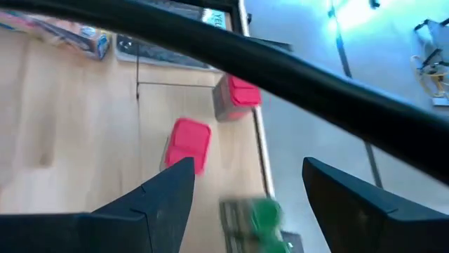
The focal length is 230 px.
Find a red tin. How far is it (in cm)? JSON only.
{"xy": [188, 143], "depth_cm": 27.0}
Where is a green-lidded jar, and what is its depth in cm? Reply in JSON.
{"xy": [261, 213], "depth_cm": 25.6}
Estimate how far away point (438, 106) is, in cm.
237.9
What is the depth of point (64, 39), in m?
0.349
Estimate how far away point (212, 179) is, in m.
0.355
